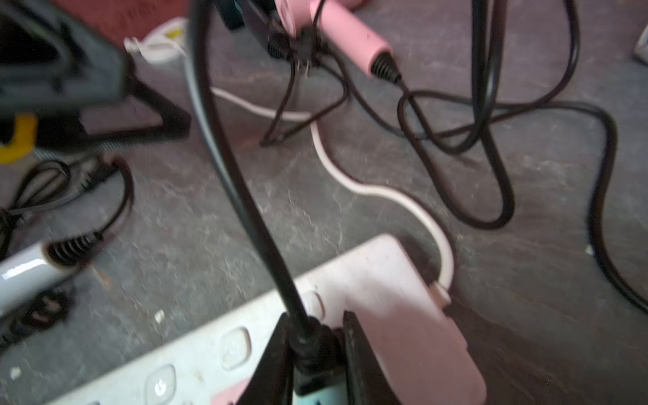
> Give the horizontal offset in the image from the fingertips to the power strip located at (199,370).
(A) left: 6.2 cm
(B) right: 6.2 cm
(A) left: 6.2 cm
